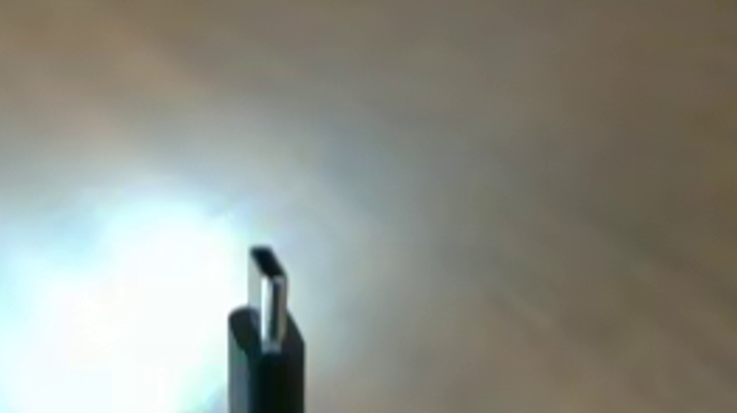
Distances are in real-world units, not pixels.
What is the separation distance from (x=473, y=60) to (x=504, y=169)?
0.045 m

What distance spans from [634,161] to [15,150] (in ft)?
1.268

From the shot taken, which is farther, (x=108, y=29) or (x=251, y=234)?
(x=108, y=29)

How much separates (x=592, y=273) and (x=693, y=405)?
0.053 metres

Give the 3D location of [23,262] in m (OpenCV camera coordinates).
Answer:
(-0.209, 0.034, 0.540)

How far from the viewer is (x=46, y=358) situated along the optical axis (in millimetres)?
523

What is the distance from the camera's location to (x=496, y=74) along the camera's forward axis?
354 millimetres

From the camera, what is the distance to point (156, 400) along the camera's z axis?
0.466 meters

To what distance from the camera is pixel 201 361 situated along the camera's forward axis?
1.463 ft

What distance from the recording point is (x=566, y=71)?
13.26 inches

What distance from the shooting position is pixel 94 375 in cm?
49.7

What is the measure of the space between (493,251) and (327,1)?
136 mm

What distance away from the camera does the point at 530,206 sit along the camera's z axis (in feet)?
1.130

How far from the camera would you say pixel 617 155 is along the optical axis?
32.6 cm

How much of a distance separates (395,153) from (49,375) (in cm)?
27.1

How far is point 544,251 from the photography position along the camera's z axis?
341mm

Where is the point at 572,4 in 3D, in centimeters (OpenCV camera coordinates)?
(7.3, -7.4, 33.6)

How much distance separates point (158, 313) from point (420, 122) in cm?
18.2

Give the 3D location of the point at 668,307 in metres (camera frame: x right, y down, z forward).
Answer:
(0.098, 0.033, 0.315)
